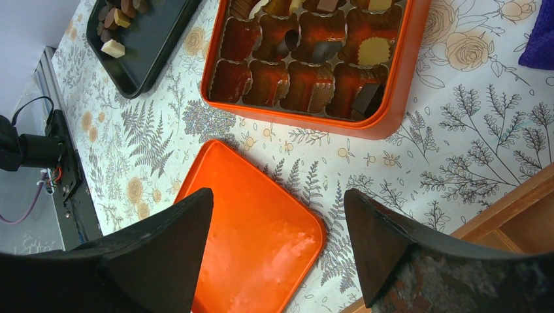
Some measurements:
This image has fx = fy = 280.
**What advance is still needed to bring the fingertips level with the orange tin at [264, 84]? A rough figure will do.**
16 cm.

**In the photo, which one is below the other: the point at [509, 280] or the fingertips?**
The point at [509, 280].

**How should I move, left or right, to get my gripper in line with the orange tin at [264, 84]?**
Left.

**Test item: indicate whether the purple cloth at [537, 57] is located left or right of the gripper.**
Right.

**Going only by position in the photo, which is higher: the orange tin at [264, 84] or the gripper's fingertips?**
The orange tin at [264, 84].

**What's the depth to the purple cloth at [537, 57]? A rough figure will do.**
18 cm.

